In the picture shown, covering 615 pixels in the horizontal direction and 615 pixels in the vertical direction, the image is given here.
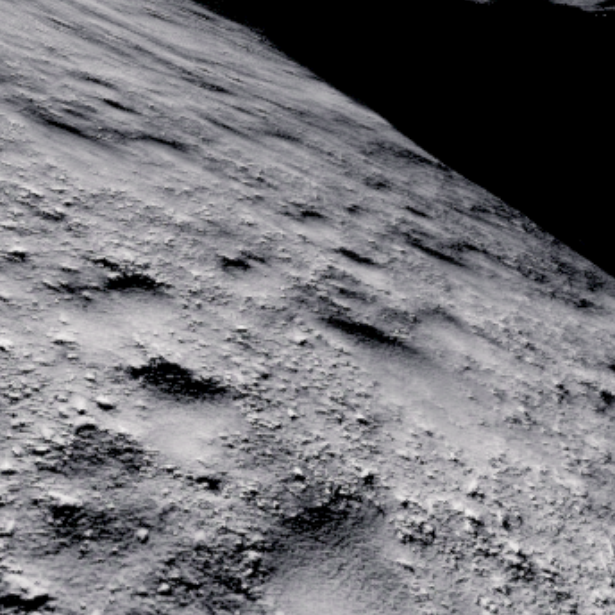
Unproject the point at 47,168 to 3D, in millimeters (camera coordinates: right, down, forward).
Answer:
(-2512, -1337, 5094)

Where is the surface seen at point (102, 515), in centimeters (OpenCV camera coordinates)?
(-93, 93, 255)

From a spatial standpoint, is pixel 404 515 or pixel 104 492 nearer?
pixel 104 492

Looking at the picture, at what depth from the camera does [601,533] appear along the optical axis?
478 centimetres

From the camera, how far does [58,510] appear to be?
2.45 m

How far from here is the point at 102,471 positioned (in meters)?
2.74

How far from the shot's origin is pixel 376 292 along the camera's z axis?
6675mm

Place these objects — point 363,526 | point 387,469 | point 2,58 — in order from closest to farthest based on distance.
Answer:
point 363,526
point 387,469
point 2,58

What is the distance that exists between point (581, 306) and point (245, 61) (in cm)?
1081

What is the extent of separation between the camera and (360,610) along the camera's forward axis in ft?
9.72

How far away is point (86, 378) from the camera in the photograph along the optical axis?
317cm

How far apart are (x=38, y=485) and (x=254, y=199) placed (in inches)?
211

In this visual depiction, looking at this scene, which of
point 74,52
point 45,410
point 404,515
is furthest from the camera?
point 74,52

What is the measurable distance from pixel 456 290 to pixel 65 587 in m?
6.82

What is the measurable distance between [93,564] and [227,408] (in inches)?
55.0

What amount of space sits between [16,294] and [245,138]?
23.4 ft

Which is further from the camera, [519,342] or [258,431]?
[519,342]

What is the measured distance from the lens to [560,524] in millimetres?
4582

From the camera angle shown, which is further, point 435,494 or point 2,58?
point 2,58

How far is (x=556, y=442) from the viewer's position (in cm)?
572

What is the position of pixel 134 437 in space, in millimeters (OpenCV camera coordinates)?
(-932, 685, 3023)

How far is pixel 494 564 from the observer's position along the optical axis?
3.82 metres

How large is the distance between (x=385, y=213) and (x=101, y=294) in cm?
689
